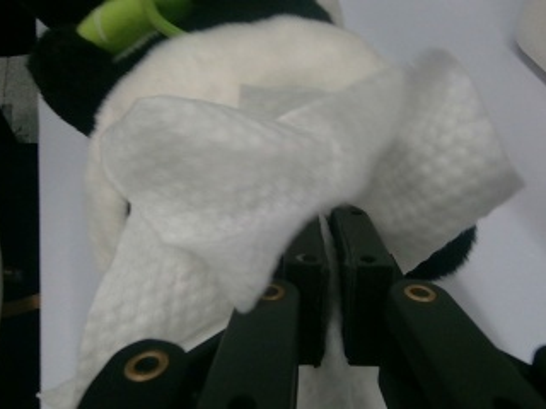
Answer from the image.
- Give the depth of the spot at pixel x=166, y=159 relative to the camera.
A) 96 mm B) 53 mm
- A
- The spot at pixel x=156, y=283 is how far from the camera?
A) 49 mm B) 96 mm
- B
- Check whether the distance from the camera to the spot at pixel x=24, y=263 exceeds 760 mm.
A) Yes B) No
- B
- Farther one, the spot at pixel x=164, y=121 or the spot at pixel x=447, y=322?
A) the spot at pixel x=164, y=121 B) the spot at pixel x=447, y=322
- A
- Verify: the spot at pixel x=367, y=288 has smaller depth from the camera than the spot at pixel x=55, y=178.
A) No B) Yes
- B
- Not the pixel distance, the real one: how far is the spot at pixel x=166, y=159 from the spot at pixel x=164, y=121?
- 10 mm
- Q: distance between the spot at pixel x=156, y=283 and the spot at pixel x=367, y=288?
A) 18 mm B) 54 mm C) 11 mm D) 31 mm
- B
